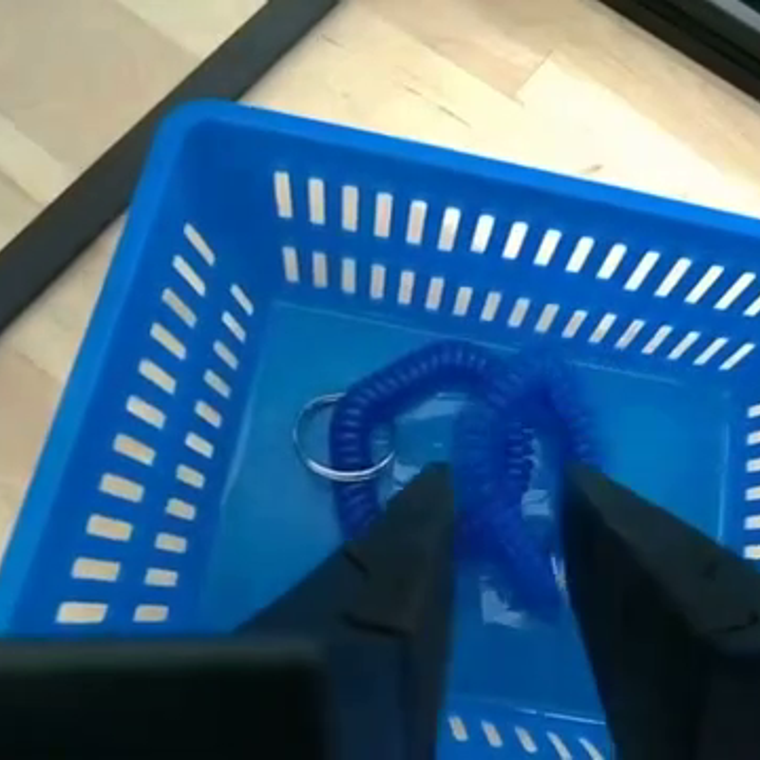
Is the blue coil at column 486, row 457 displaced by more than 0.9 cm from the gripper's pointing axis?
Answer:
Yes
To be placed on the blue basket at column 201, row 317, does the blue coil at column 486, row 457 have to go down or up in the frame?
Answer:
up
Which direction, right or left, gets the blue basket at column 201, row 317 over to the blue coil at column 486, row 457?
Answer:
right
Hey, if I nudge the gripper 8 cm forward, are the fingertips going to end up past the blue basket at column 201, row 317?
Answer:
Yes
